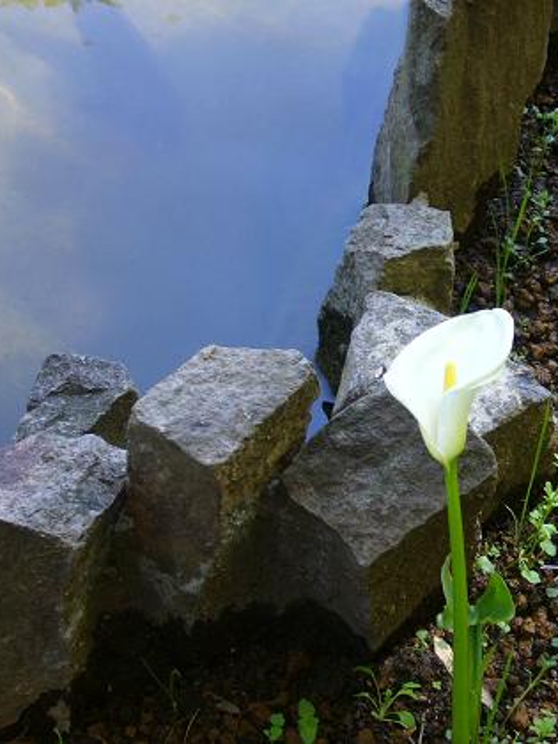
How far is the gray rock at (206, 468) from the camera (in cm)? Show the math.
Edge pixels: (254, 348), (153, 619)
Actual size ≈ 24.7 cm
Size in pixels = √((254 − 153)² + (619 − 348)²) = 289 px
Focal length ≈ 2900 px
Depth = focal length × actual size ÷ size in pixels = 2900 × 24.7 ÷ 289 = 247.9 cm
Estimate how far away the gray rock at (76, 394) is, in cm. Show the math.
Edge pixels: (27, 400), (137, 400)
Actual size ≈ 10.2 cm
Size in pixels = 137 − 27 = 110 px
Depth = focal length × actual size ÷ size in pixels = 2900 × 10.2 ÷ 110 = 268.9 cm
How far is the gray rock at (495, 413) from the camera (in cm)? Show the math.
Edge pixels: (349, 340), (556, 446)
Actual size ≈ 21.7 cm
Size in pixels = √((556 − 349)² + (446 − 340)²) = 233 px
Depth = focal length × actual size ÷ size in pixels = 2900 × 21.7 ÷ 233 = 270.1 cm
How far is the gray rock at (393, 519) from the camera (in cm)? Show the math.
Edge pixels: (384, 391), (278, 609)
Actual size ≈ 21.0 cm
Size in pixels = √((384 − 278)² + (609 − 391)²) = 242 px
Depth = focal length × actual size ÷ size in pixels = 2900 × 21.0 ÷ 242 = 251.7 cm
